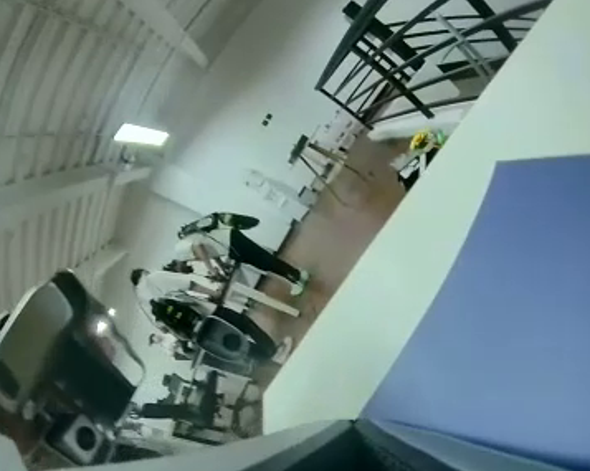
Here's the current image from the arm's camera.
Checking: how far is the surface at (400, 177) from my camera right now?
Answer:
1766 millimetres
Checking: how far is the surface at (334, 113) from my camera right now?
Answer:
4269 millimetres
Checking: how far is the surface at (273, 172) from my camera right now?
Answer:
4505 millimetres
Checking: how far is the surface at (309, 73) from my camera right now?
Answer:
4022 millimetres
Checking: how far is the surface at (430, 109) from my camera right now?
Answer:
1821 millimetres
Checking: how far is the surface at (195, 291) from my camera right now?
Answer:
2144 millimetres
